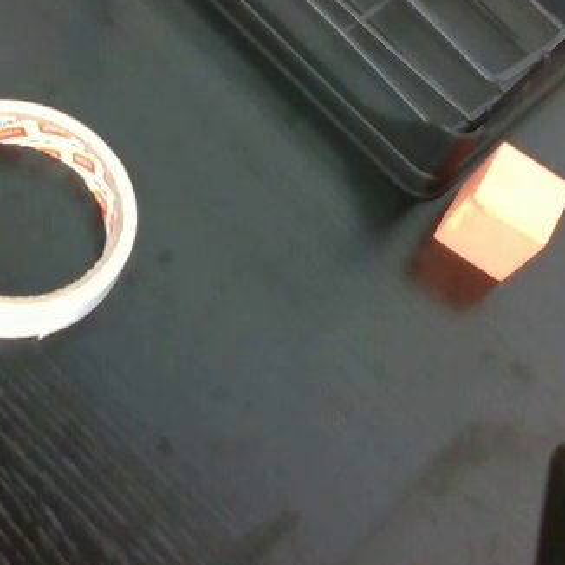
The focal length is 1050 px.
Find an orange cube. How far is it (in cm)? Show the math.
Pixel: (501, 214)
Edge pixels: (472, 265), (538, 161)
Apparent size = sqrt((538 - 472)^2 + (265 - 161)^2) = 123 px
Actual size ≈ 5.3 cm
Depth = focal length * actual size / apparent size = 1050 * 5.3 / 123 = 45.2 cm
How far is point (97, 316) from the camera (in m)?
0.402
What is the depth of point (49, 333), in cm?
39.2
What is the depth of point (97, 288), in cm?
38.9
